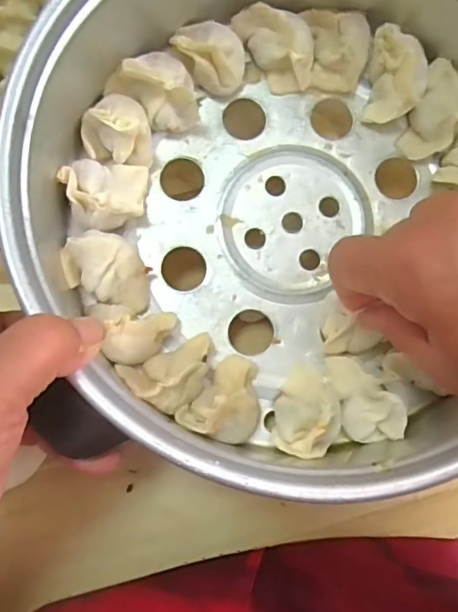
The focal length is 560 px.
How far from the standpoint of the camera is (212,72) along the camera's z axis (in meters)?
0.30

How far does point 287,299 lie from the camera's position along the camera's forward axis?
306 mm

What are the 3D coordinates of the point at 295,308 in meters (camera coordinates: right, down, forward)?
(0.036, 0.001, 0.304)

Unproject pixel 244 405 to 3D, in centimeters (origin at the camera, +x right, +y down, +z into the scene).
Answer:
(0.7, 4.8, 27.3)

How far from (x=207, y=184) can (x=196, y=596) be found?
7.99 inches

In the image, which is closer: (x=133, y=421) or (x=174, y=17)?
(x=133, y=421)

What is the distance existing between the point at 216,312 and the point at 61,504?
0.425 ft

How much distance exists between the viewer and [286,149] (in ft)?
1.04

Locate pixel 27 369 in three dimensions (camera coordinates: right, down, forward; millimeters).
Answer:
(-66, 21, 184)

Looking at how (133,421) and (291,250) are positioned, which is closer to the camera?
(133,421)

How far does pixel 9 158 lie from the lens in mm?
223

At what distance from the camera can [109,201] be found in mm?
279

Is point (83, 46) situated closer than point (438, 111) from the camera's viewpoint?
Yes

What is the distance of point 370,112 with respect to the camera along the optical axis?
0.32 m

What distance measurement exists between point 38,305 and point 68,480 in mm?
126

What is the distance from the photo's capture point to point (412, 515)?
296 mm

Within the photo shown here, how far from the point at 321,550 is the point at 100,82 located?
25.9cm

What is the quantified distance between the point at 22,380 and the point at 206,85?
0.654ft

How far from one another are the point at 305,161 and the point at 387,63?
0.07m

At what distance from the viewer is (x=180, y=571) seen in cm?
24.7

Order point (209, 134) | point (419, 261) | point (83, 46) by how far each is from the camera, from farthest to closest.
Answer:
point (209, 134), point (83, 46), point (419, 261)

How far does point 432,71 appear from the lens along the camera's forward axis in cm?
31.0

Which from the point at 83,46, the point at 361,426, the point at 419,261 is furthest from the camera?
the point at 361,426
